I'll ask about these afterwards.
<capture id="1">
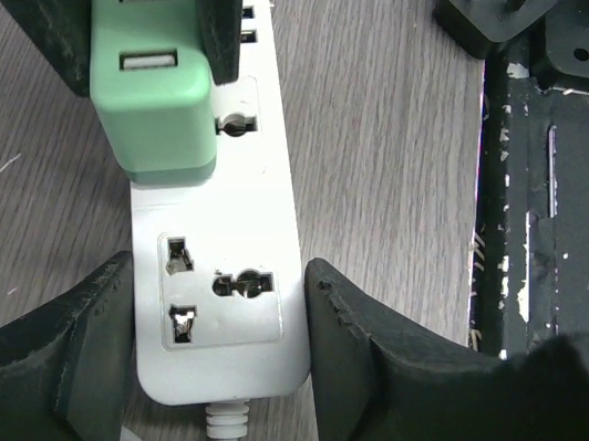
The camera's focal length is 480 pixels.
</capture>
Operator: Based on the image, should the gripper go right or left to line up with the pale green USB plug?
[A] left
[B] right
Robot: A
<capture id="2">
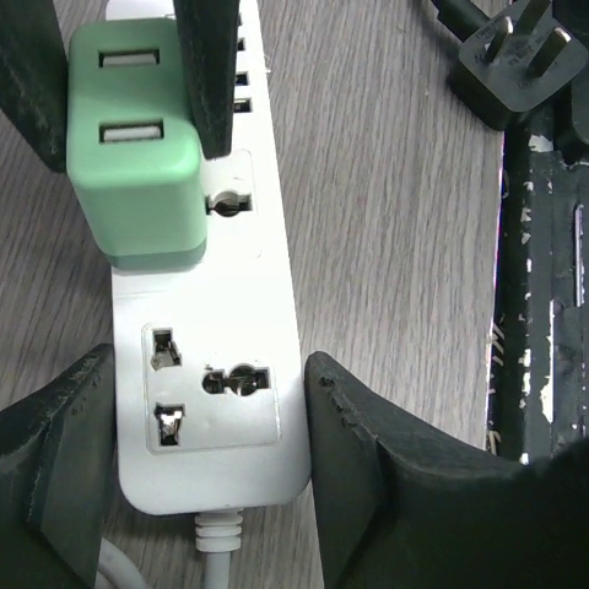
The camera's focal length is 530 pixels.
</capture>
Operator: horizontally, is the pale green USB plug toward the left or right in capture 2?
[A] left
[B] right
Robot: A
